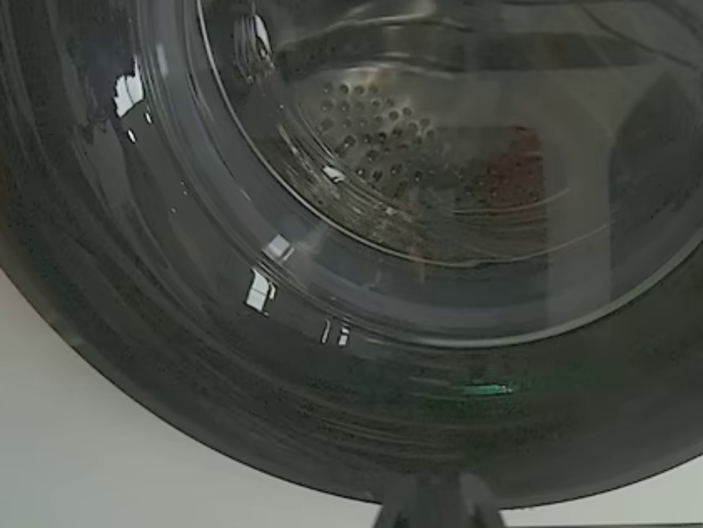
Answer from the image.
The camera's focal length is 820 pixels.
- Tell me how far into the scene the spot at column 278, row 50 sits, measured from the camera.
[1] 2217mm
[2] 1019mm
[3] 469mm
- [3] 469mm
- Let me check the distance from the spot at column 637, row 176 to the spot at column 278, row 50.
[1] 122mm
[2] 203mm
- [2] 203mm
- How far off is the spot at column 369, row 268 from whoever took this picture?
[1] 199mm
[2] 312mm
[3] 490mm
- [3] 490mm
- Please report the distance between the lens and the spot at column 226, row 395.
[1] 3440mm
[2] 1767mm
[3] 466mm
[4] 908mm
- [3] 466mm
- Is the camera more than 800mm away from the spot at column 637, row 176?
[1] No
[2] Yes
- [1] No
